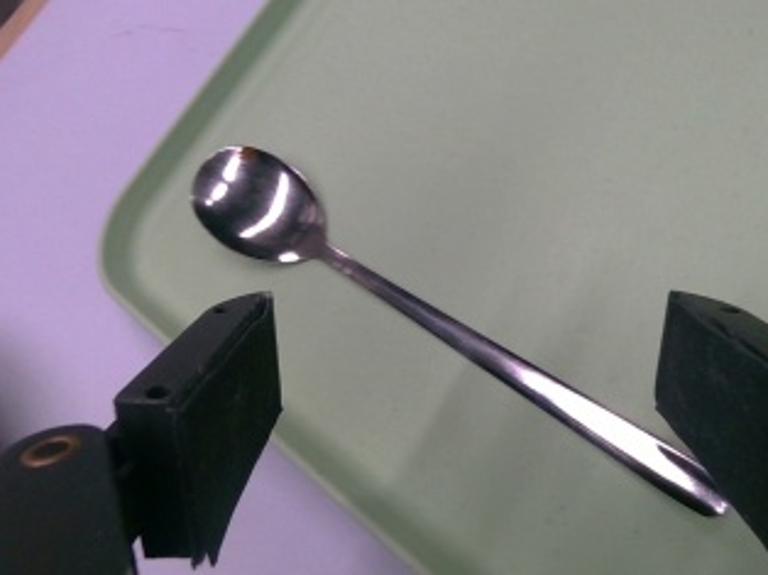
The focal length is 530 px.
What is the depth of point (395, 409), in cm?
15.0
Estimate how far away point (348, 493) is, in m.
0.139
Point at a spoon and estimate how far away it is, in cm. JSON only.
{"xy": [434, 324], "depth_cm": 15.4}
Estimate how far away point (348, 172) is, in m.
0.187
